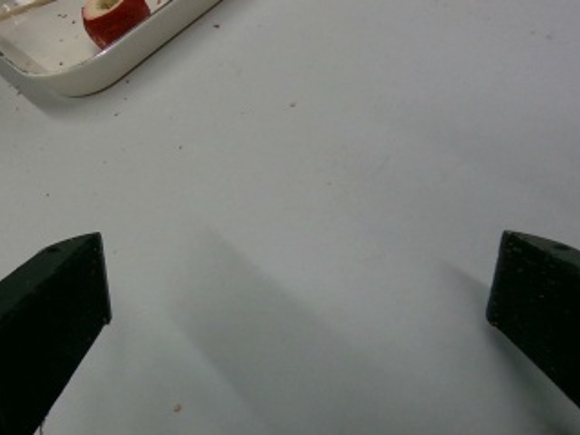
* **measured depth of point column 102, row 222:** 13.7cm
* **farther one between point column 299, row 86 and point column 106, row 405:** Point column 299, row 86
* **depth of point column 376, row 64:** 15.8cm
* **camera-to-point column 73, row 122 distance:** 16.9cm
